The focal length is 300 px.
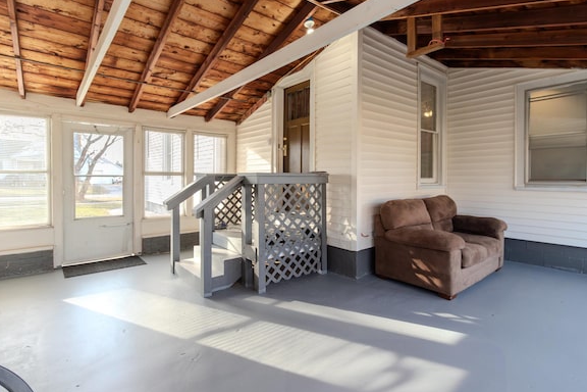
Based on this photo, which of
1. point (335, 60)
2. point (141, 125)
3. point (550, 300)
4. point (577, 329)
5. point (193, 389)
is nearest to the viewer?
point (193, 389)

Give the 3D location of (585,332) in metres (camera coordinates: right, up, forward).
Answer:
(2.63, -1.22, 2.71)

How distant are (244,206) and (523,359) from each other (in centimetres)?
310

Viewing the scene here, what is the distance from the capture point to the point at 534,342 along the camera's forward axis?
2.56 m

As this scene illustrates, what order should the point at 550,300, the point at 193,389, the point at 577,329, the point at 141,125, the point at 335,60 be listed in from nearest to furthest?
the point at 193,389 < the point at 577,329 < the point at 550,300 < the point at 335,60 < the point at 141,125

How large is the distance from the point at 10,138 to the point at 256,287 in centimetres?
433

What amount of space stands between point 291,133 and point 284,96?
0.76 meters

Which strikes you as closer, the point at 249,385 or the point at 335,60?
the point at 249,385

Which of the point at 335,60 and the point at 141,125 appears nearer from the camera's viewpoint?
the point at 335,60

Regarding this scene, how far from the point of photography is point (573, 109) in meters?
4.28

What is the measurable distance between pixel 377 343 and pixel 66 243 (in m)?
5.06

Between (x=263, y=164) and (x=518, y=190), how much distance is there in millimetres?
4445

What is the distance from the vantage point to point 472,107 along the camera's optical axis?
5219mm

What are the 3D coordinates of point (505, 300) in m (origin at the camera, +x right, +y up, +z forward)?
(2.41, -1.18, 3.42)

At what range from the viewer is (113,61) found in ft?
14.4

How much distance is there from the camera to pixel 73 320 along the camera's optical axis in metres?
3.11

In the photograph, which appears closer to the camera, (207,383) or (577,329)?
(207,383)

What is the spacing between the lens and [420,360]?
2.35 meters

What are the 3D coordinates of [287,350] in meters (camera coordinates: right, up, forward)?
(-0.04, -1.25, 2.51)

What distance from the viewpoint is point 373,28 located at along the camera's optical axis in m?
4.18

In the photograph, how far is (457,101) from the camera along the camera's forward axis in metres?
5.38

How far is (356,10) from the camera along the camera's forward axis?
8.52 ft

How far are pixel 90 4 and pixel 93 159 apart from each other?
8.61 feet
